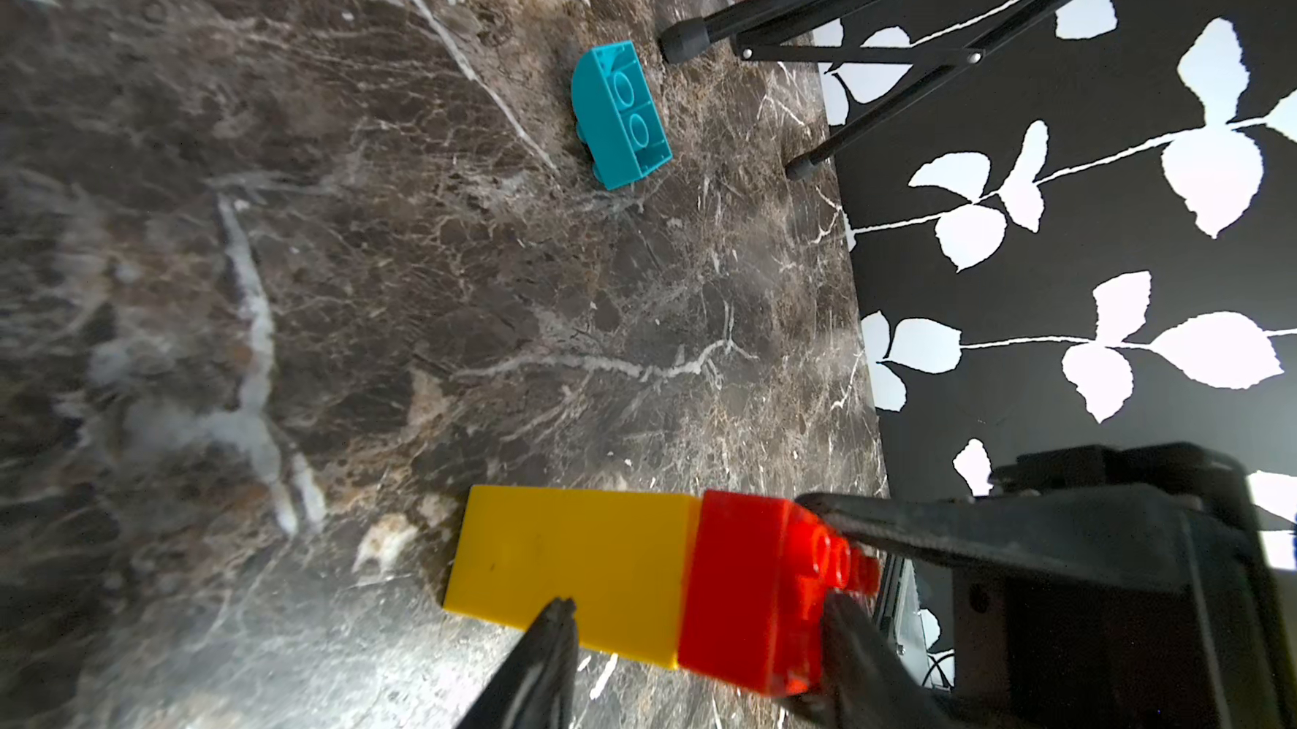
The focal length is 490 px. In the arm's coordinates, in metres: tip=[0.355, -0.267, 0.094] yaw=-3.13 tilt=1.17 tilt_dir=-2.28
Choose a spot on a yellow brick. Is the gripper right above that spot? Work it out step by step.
Yellow brick: at (576, 565)
Where the gripper would land: (689, 616)
Gap right in the picture ≈ 0.000 m
Gap up in the picture ≈ 0.007 m
Picture right, in the arm's axes = (cos(yaw), sin(yaw)) = (cos(-3.13), sin(-3.13)) = (-1.000, -0.012)
Picture up, in the arm's axes = (-sin(yaw), cos(yaw)) = (0.012, -1.000)
Move = gap right * picture right + gap up * picture up = 0.000 * (-1.000, -0.012) + 0.007 * (0.012, -1.000) = (0.000, -0.007) m
New position = tip + move = (0.355, -0.267) + (0.000, -0.007) = (0.355, -0.274) m
Distance to move = sqrt(0.000^2 + (-0.007)^2) = 0.007 m
Lined up (within 0.02 m)? 0.007 < 0.02, so yes
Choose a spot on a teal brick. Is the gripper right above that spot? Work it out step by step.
Teal brick: at (620, 115)
Where the gripper would land: (689, 616)
Gap right in the picture ≈ 0.043 m, ignoring height (the point only appears left of the landing spot because of the viewpoint)
Gap up in the picture ≈ 0.168 m
Picture right, in the arm's axes = (cos(yaw), sin(yaw)) = (cos(-3.13), sin(-3.13)) = (-1.000, -0.012)
Picture up, in the arm's axes = (-sin(yaw), cos(yaw)) = (0.012, -1.000)
Move = gap right * picture right + gap up * picture up = 0.043 * (-1.000, -0.012) + 0.168 * (0.012, -1.000) = (-0.041, -0.169) m
New position = tip + move = (0.355, -0.267) + (-0.041, -0.169) = (0.314, -0.436) m
Distance to move = sqrt((-0.041)^2 + (-0.169)^2) = 0.174 m
Lined up (within 0.02 m)? 0.174 >= 0.02, so no
